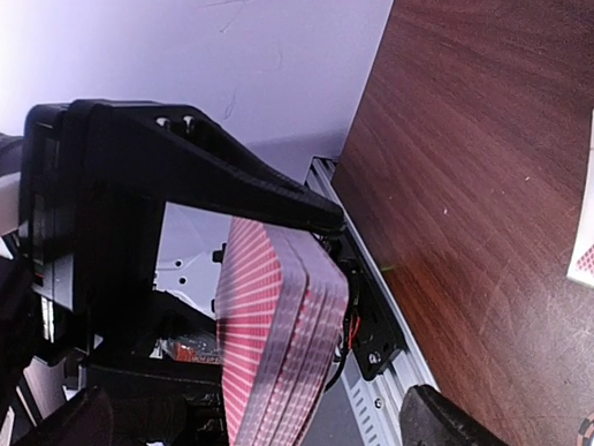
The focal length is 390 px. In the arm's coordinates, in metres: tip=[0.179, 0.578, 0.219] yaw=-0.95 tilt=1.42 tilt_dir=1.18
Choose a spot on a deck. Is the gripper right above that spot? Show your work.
Deck: at (279, 335)
Going straight down, the gripper lands at: (258, 415)
Error right in the image ≈ 0.019 m
Error up in the image ≈ 0.017 m
Image right, in the arm's axes = (cos(yaw), sin(yaw)) = (cos(-0.95), sin(-0.95)) = (0.582, -0.813)
Image up, in the arm's axes = (-sin(yaw), cos(yaw)) = (0.813, 0.582)
Move = error right × image right + error up × image up = 0.019 × (0.582, -0.813) + 0.017 × (0.813, 0.582) = (0.025, -0.006) m
Goal = tip + move = (0.179, 0.578) + (0.025, -0.006) = (0.204, 0.572) m
Length of the move = √(0.025² + (-0.006)²) = 0.026 m
Lined up (within 0.02 m)? 0.026 ≥ 0.02, so no
